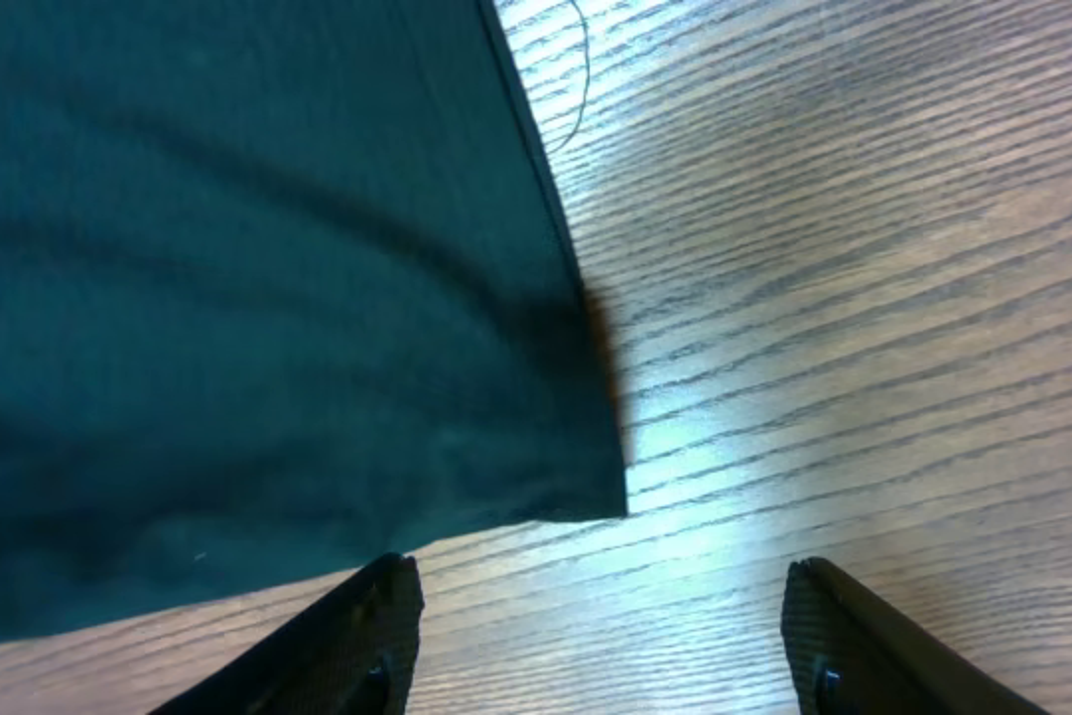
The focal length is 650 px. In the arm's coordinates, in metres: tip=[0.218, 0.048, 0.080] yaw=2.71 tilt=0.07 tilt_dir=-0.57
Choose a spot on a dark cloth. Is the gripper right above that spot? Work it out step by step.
Dark cloth: pixel (290, 394)
Spot straight below the gripper: (625, 348)
Gap right in the picture ≈ -0.097 m
Gap up in the picture ≈ -0.017 m
Picture right, in the arm's axes = (cos(yaw), sin(yaw)) = (cos(2.71), sin(2.71)) = (-0.908, 0.418)
Picture up, in the arm's axes = (-sin(yaw), cos(yaw)) = (-0.418, -0.908)
Move = gap right × picture right + gap up × picture up = -0.097 × (-0.908, 0.418) + (-0.017) × (-0.418, -0.908) = (0.095, -0.025) m
Target = tip + move = (0.218, 0.048) + (0.095, -0.025) = (0.313, 0.023) m
Distance to move = √(0.095² + (-0.025)²) = 0.098 m
Lined up (within 0.02 m)? 0.098 ≥ 0.02, so no
